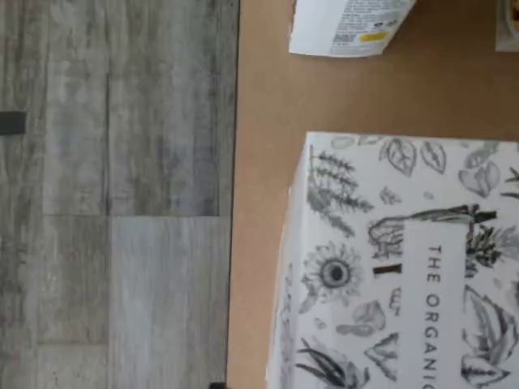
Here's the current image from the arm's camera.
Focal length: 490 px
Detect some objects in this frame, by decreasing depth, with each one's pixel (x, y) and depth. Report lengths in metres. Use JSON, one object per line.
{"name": "white carton", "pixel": [340, 28], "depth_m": 0.258}
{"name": "white floral box", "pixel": [399, 262], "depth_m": 0.117}

